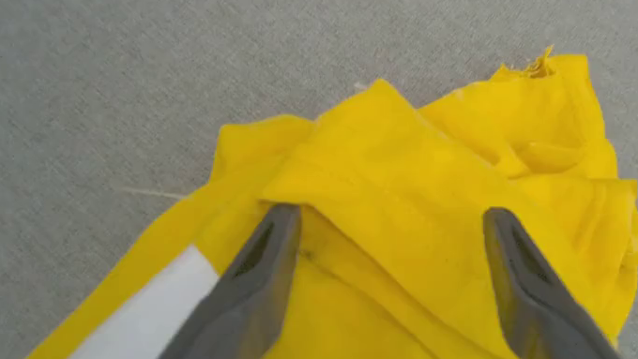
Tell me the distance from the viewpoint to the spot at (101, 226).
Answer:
7.4 inches
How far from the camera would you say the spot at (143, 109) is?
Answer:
8.0 inches
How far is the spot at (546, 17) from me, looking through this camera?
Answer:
9.6 inches
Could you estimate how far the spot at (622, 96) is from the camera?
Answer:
9.0 inches
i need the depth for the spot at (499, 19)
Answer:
9.4 inches
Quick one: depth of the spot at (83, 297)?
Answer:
7.1 inches
